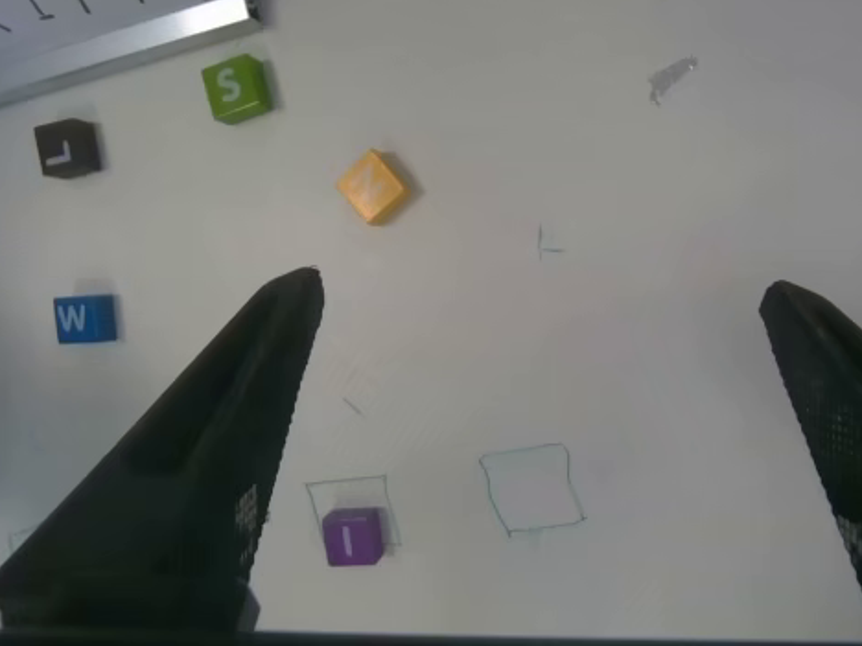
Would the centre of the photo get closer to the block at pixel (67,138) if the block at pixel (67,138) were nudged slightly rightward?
yes
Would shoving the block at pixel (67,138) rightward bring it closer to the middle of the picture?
yes
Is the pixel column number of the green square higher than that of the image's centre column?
no
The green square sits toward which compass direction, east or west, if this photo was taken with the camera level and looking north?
west
